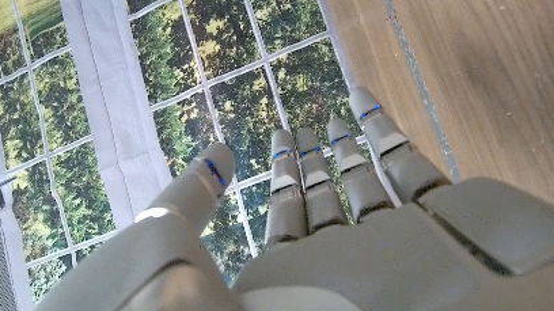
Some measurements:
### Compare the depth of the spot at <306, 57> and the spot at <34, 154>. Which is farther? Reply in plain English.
The spot at <34, 154>.

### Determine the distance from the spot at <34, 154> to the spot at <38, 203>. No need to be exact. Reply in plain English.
Roughly 10 cm in a straight line.

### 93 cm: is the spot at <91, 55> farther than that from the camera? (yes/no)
No.

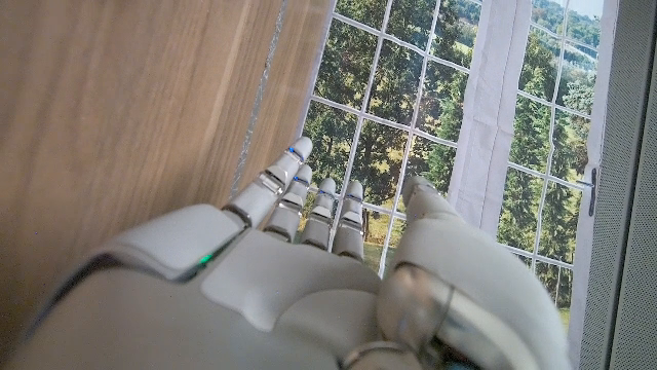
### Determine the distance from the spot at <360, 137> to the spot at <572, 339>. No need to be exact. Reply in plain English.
Roughly 70 cm in a straight line.

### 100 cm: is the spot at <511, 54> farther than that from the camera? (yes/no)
No.

